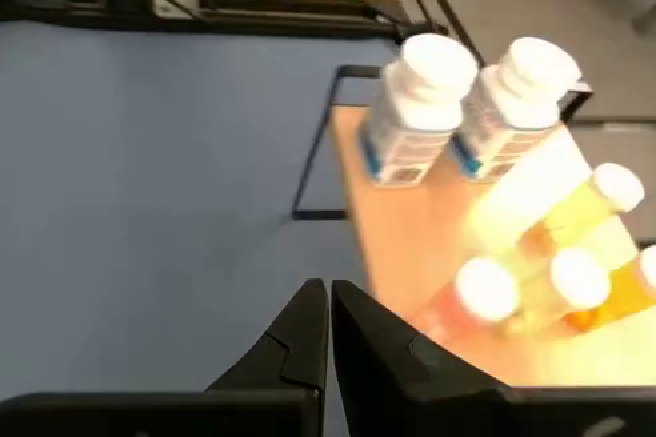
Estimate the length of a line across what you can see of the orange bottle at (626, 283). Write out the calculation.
True size: about 2.4 cm
Edge pixels: (621, 267), (636, 312)
Apparent size = sqrt((636 - 621)^2 + (312 - 267)^2) = 47 px
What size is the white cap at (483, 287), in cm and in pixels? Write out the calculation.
True size: about 2.6 cm
Edge pixels: (463, 267), (510, 314)
Apparent size = sqrt((510 - 463)^2 + (314 - 267)^2) = 66 px
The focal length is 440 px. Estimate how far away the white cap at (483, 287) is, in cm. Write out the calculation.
Distance = focal length * true size / apparent size = 440 * 2.6 / 66 = 17.3 cm
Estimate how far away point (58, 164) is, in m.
0.419
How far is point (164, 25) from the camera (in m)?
0.543
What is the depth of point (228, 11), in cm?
57.1
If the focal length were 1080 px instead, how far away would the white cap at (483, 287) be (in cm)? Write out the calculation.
Distance = focal length * true size / apparent size = 1080 * 2.6 / 66 = 42.5 cm
